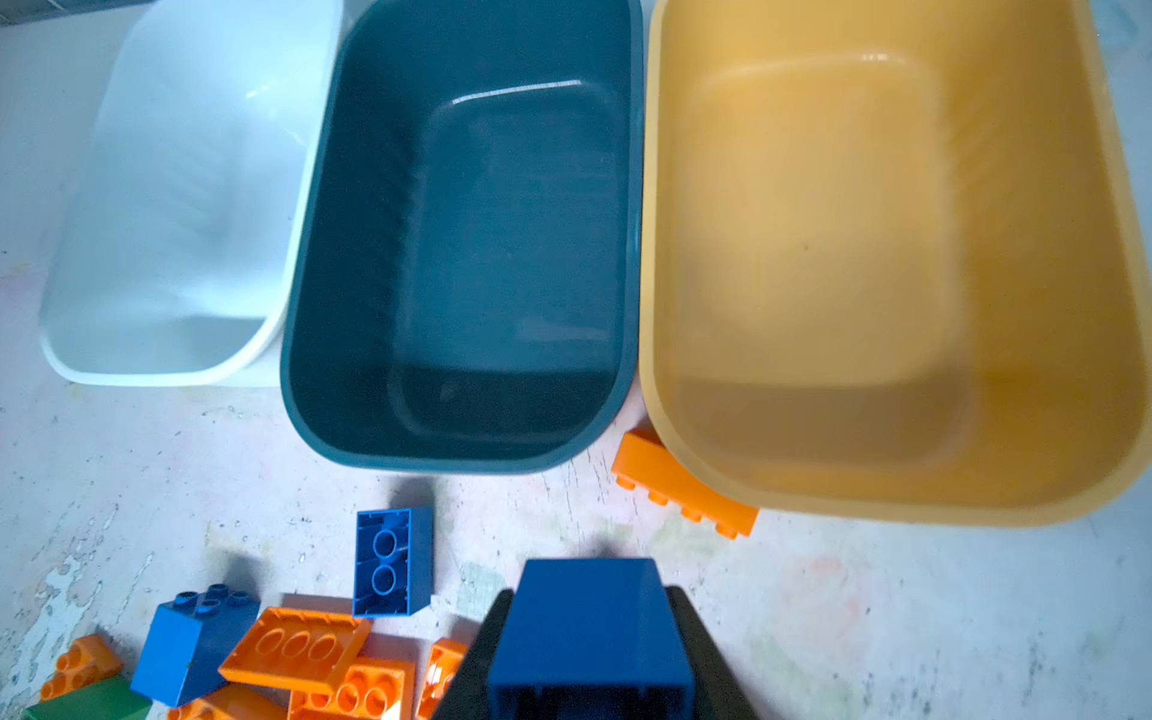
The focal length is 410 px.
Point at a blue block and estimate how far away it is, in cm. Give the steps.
Location: (393, 533)
Endpoints: (356, 562), (432, 562)
Size in pixels = 432 - 356 = 76 px
True size: about 3.8 cm
Distance from the camera = focal length * true size / size in pixels = 410 * 3.8 / 76 = 20.5 cm
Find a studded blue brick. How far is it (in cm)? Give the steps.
Location: (590, 651)
Endpoints: (500, 639), (681, 639)
Size in pixels = 681 - 500 = 181 px
True size: about 3.1 cm
Distance from the camera = focal length * true size / size in pixels = 410 * 3.1 / 181 = 7.0 cm
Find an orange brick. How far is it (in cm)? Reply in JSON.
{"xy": [297, 651], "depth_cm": 21.2}
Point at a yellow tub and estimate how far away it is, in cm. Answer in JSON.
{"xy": [894, 286], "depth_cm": 20.4}
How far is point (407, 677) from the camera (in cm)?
20.6
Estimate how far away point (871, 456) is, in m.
0.19
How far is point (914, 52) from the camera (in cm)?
21.7
